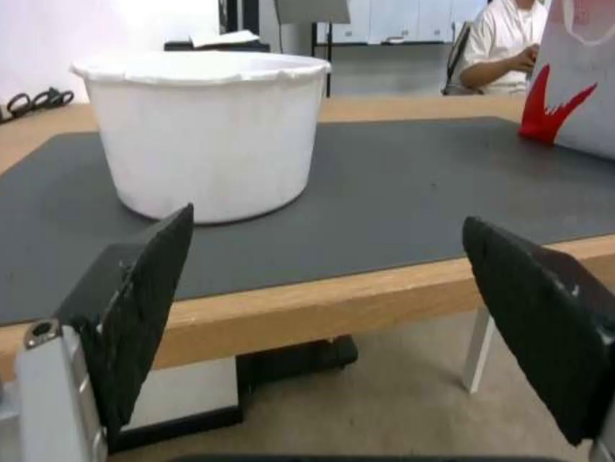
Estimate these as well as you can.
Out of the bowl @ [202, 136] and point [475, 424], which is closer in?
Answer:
bowl @ [202, 136]
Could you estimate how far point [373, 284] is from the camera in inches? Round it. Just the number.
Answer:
10
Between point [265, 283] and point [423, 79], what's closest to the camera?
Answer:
point [265, 283]
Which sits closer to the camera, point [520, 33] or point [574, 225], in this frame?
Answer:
point [574, 225]
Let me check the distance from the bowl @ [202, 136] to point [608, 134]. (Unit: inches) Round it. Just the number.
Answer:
21
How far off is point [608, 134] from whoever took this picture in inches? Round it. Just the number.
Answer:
18
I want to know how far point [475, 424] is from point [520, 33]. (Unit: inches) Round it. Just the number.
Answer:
64
